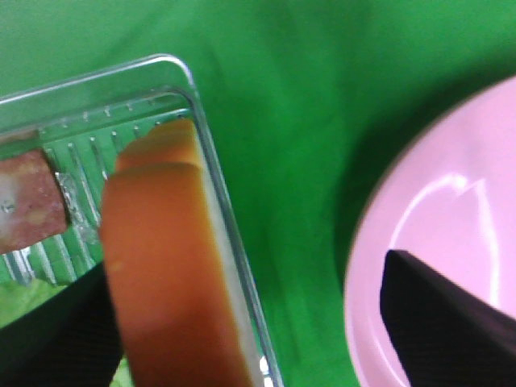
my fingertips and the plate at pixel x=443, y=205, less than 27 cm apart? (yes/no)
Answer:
yes
